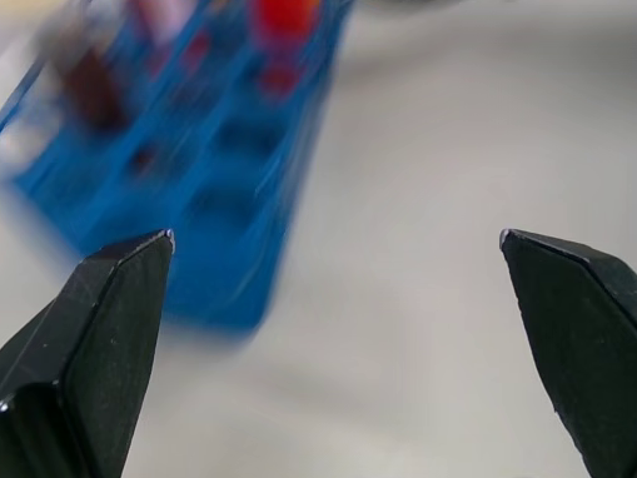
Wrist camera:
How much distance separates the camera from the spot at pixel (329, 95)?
Its depth is about 10.6 in.
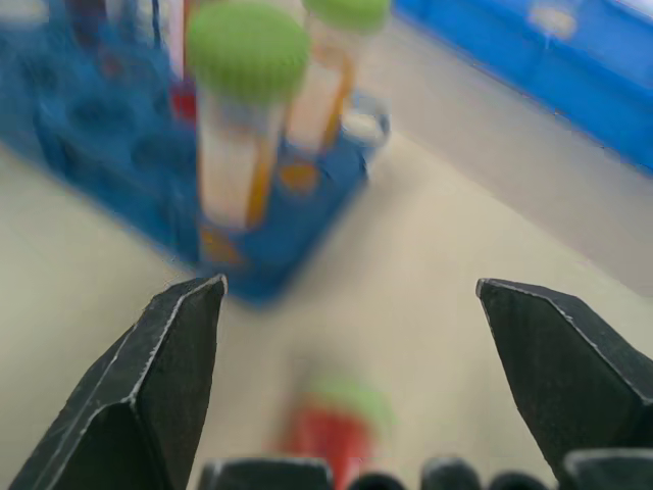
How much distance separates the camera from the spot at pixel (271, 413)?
Its depth is about 6.4 in.
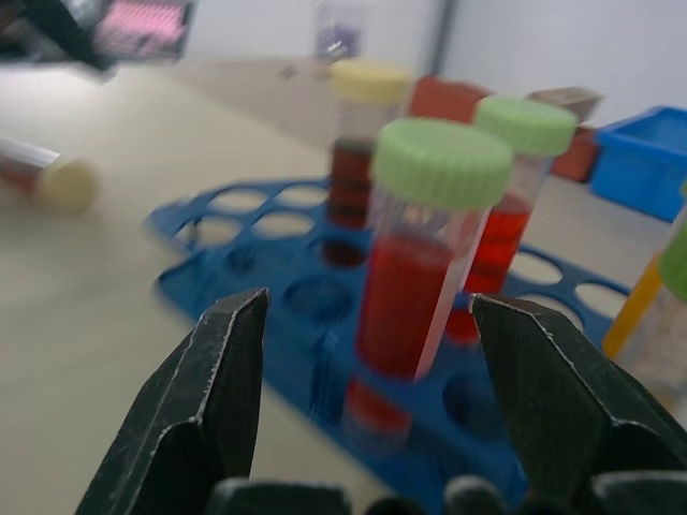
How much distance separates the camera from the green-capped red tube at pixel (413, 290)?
Its depth is about 4.6 in.
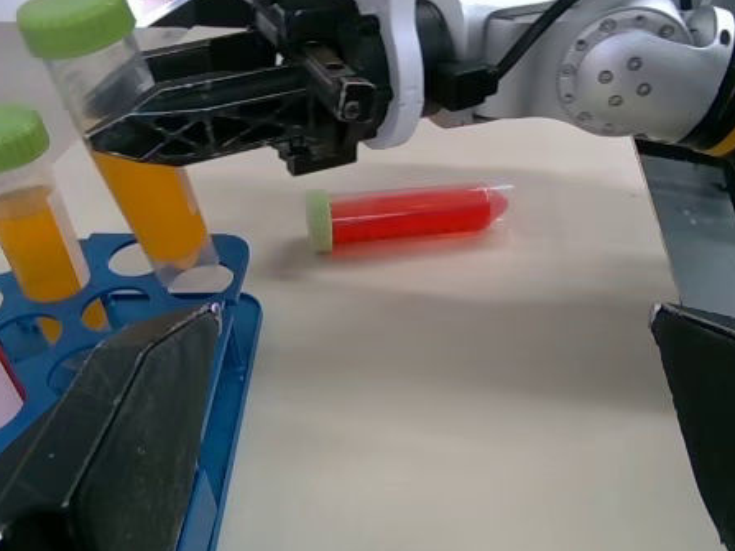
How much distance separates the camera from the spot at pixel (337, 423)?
Its depth is about 10.6 in.
